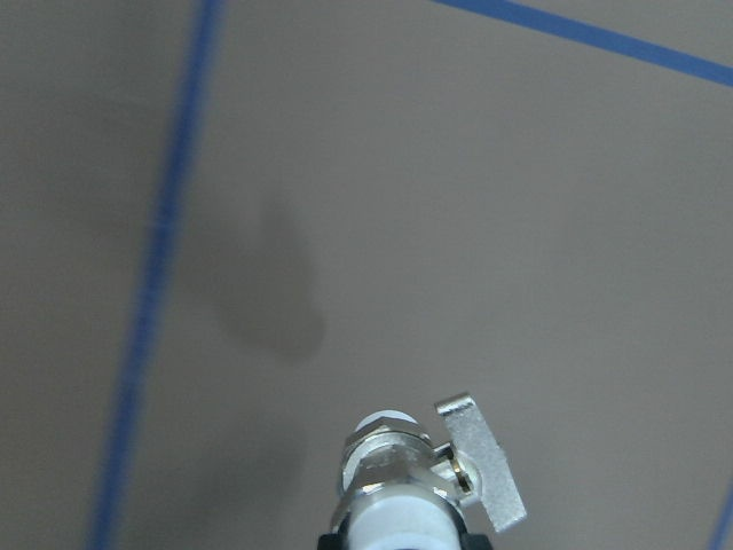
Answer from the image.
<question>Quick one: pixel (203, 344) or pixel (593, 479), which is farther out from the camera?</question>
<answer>Looks like pixel (593, 479).</answer>
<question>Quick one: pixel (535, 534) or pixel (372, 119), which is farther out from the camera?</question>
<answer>Looks like pixel (535, 534).</answer>
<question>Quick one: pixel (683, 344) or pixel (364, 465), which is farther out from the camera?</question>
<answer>Looks like pixel (683, 344).</answer>
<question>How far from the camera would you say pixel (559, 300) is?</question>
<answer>It's 31.3 cm away.</answer>
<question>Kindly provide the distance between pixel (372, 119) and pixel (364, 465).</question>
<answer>17.4 cm</answer>
